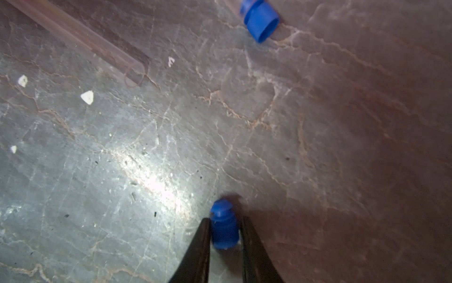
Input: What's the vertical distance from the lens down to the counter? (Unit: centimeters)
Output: 9.9
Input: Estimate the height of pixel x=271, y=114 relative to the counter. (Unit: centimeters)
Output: 0.0
